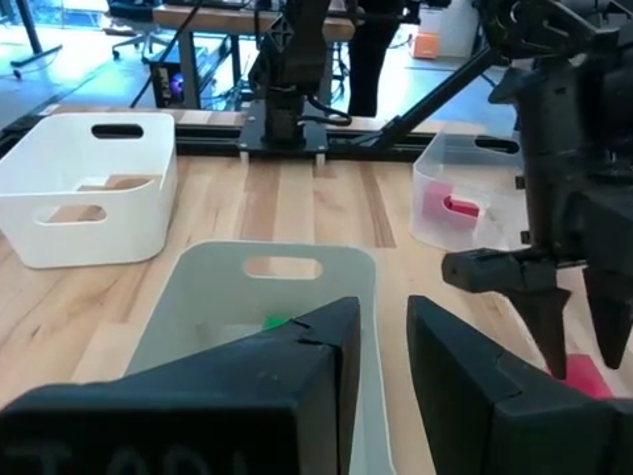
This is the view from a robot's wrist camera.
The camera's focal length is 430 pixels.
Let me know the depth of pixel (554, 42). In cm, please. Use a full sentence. The distance between the lens and pixel (554, 42) is 24.2 cm.
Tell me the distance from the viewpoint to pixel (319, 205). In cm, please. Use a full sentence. In this image, the depth of pixel (319, 205) is roughly 52.5 cm.
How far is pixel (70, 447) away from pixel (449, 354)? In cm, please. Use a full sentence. The straight-line distance between pixel (70, 447) and pixel (449, 354) is 5.5 cm.
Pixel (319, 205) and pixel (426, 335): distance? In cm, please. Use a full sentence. Pixel (319, 205) and pixel (426, 335) sit about 44.6 cm from each other.
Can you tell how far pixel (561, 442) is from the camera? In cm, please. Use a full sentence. The photo places pixel (561, 442) at a depth of 4.1 cm.
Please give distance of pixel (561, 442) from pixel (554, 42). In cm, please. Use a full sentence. The estimated distance from pixel (554, 42) to pixel (561, 442) is 26.8 cm.
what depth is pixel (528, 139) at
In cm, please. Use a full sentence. The distance between the lens and pixel (528, 139) is 25.6 cm.
